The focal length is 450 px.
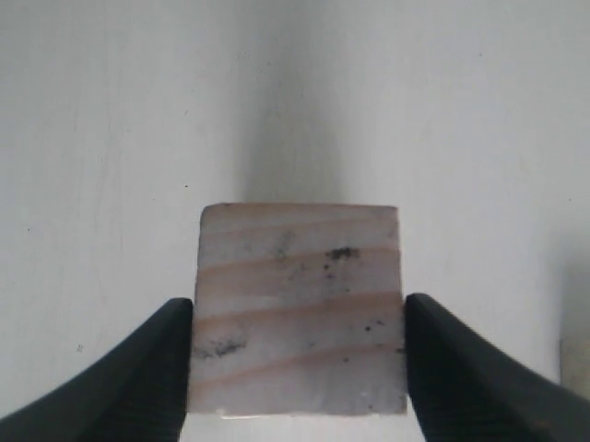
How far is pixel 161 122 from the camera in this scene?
327 millimetres

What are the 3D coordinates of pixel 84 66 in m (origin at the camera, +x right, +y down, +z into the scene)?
(-0.155, -0.102, 0.339)

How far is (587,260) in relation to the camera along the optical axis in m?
0.302

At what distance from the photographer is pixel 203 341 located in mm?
103

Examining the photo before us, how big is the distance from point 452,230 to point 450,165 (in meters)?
0.047

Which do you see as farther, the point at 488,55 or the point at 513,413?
the point at 488,55

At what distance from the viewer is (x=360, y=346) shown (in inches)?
4.05

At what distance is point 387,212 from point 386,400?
42mm

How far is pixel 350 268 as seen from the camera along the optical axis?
0.107 meters

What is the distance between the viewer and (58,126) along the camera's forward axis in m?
0.327

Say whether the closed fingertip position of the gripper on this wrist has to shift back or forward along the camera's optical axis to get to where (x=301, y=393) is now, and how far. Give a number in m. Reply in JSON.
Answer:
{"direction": "back", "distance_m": 0.020}

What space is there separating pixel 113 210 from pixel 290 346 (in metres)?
0.243

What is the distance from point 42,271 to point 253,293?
251 mm

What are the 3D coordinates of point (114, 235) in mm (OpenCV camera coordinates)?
(-120, 21, 307)

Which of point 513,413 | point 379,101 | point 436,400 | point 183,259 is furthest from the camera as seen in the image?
point 379,101

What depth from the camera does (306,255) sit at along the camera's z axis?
0.108 meters

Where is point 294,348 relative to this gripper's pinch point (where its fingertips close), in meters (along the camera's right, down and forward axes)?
(-0.001, -0.001, -0.018)

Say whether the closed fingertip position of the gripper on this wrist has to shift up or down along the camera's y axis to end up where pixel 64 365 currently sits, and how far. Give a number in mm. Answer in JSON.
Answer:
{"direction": "down", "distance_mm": 67}

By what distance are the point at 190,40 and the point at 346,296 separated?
0.293 meters

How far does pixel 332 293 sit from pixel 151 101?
269 mm

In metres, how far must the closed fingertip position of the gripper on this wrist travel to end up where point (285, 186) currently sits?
0.200

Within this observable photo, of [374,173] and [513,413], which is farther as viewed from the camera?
[374,173]

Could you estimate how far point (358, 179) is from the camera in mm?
317

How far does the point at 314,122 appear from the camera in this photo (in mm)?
328

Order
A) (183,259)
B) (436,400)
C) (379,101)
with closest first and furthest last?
(436,400) < (183,259) < (379,101)

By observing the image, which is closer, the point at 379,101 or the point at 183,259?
the point at 183,259

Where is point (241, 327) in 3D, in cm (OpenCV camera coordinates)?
(-1.2, 2.8, 10.4)
